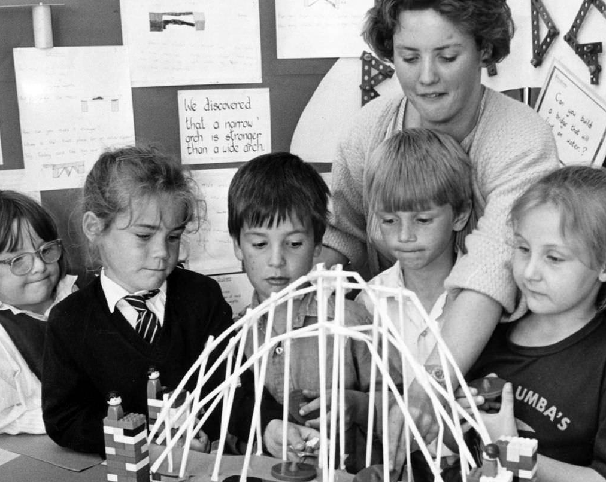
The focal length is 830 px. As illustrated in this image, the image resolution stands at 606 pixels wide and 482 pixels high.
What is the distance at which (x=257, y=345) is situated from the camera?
1.23m

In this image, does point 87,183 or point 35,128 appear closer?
point 87,183

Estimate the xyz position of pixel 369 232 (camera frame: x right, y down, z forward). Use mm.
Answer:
(139, -18, 1717)

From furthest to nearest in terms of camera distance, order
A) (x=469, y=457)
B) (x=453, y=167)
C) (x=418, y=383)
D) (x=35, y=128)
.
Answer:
(x=35, y=128), (x=453, y=167), (x=418, y=383), (x=469, y=457)

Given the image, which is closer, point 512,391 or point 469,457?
point 469,457

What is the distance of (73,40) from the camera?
2273 mm

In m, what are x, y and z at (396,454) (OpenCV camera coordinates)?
(0.15, 0.35, 1.32)

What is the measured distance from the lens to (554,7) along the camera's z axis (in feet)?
7.97

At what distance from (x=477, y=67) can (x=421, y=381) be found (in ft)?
2.70

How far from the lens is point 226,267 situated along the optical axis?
2.46 meters

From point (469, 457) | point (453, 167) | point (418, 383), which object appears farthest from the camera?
point (453, 167)

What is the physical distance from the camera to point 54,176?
2.32 metres

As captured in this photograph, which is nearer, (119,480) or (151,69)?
(119,480)

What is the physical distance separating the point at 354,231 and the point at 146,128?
0.76 metres

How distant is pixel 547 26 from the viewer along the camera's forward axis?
95.9 inches

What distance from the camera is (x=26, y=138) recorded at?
2.28m

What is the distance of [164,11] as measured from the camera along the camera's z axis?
2.33 m

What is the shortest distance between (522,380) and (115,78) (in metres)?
1.43

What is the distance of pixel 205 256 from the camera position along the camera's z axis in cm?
244

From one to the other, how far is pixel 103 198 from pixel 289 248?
40 centimetres

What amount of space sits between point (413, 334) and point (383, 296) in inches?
17.3

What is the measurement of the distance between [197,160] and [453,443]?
4.21ft

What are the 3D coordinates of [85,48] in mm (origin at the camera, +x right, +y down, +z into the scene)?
(-580, -517, 2282)
